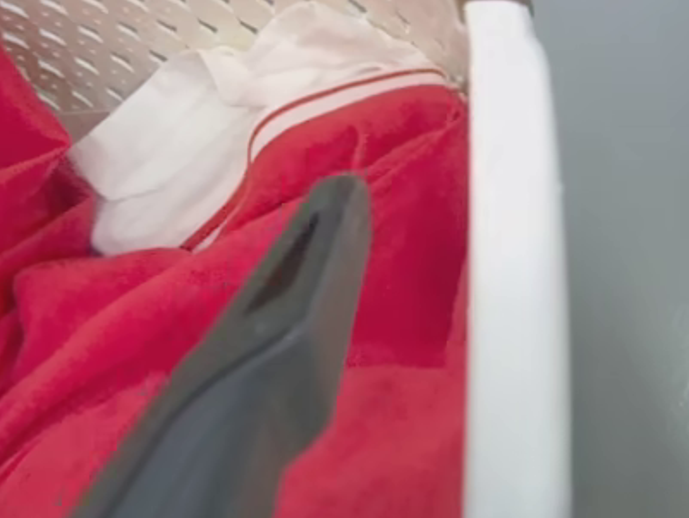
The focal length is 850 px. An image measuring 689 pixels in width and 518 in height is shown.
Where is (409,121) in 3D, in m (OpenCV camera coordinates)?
(0.014, -0.028, 0.174)

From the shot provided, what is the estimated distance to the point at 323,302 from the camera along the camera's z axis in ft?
0.310

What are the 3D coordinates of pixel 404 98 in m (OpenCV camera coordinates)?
(0.013, -0.033, 0.175)

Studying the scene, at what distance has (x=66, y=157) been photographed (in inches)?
9.37

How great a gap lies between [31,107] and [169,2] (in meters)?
0.045

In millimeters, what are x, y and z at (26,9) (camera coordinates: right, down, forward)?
(-79, -63, 222)

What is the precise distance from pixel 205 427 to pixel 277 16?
0.140 m

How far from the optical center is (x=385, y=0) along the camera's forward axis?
0.579 feet

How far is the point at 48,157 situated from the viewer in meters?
0.224

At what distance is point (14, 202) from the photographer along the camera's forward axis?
0.732ft

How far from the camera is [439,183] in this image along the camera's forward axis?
0.535 feet

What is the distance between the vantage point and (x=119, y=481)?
0.076 metres

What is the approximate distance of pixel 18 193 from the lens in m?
0.221

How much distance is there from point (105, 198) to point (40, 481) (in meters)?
0.085

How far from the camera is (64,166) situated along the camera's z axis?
23.8cm
